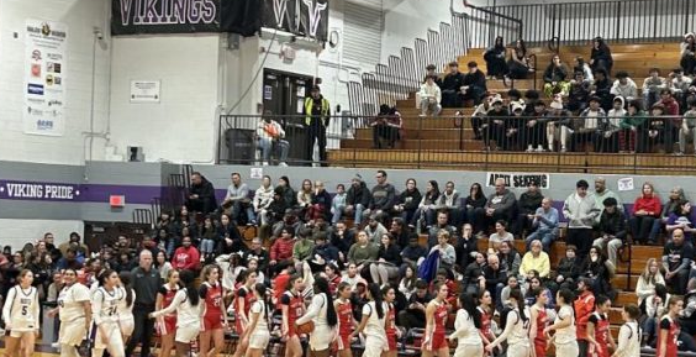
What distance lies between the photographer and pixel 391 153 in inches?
1100

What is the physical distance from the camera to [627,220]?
74.0 feet

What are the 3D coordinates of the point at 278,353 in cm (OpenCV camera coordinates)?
(-116, 293, 2232)

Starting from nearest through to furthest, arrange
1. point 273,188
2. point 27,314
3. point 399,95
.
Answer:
point 27,314 < point 273,188 < point 399,95

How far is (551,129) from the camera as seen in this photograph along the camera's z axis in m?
25.7

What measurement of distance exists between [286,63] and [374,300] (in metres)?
12.8

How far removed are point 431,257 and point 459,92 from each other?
755cm

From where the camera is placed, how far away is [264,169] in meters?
27.8

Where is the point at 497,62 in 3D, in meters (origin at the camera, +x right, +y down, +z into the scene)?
(3.35, -2.59, 29.58)

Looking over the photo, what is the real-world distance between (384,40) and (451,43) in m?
2.05

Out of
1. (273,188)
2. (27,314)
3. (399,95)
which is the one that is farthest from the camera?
(399,95)

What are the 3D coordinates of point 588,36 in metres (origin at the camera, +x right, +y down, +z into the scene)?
(6.14, -3.64, 33.74)

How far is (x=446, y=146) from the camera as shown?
2812 cm

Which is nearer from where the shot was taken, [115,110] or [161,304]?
[161,304]

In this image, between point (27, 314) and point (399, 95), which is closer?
point (27, 314)

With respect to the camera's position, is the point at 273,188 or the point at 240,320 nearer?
the point at 240,320

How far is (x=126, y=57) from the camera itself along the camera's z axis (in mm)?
30424

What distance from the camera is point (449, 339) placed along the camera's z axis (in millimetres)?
18378

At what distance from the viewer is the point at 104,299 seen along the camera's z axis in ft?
61.0

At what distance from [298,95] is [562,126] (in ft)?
24.3

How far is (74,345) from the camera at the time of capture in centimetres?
1889

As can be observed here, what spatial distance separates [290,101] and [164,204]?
12.9ft

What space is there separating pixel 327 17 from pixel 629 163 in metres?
8.94
